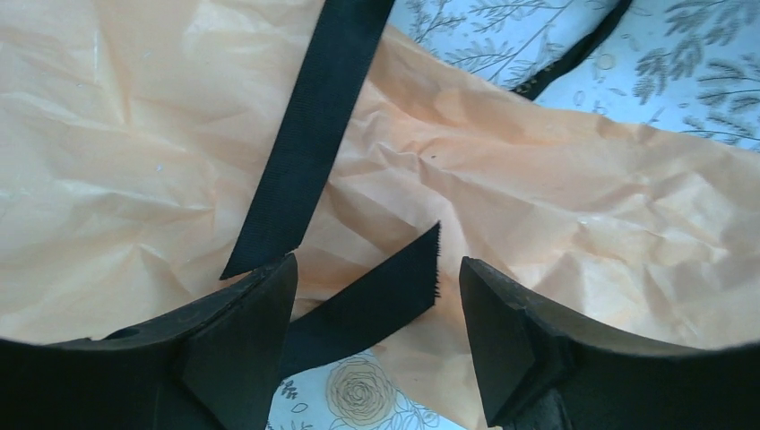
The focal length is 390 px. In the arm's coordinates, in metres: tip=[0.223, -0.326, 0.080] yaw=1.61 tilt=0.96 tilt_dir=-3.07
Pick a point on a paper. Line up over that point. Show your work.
Paper: at (605, 208)
Where the gripper would land: (377, 266)
Offset right in the picture ~ 0.086 m
Offset up in the picture ~ 0.023 m
Picture right, in the arm's axes = (cos(yaw), sin(yaw)) = (cos(1.61), sin(1.61)) = (-0.039, 0.999)
Picture up, in the arm's axes = (-sin(yaw), cos(yaw)) = (-0.999, -0.039)
Move = offset right * picture right + offset up * picture up = 0.086 * (-0.039, 0.999) + 0.023 * (-0.999, -0.039) = (-0.026, 0.085) m
Goal = tip + move = (0.223, -0.326) + (-0.026, 0.085) = (0.197, -0.241) m
Length of the move = sqrt((-0.026)**2 + 0.085**2) = 0.089 m
Lined up before moving (within 0.02 m)? 0.089 >= 0.02, so no
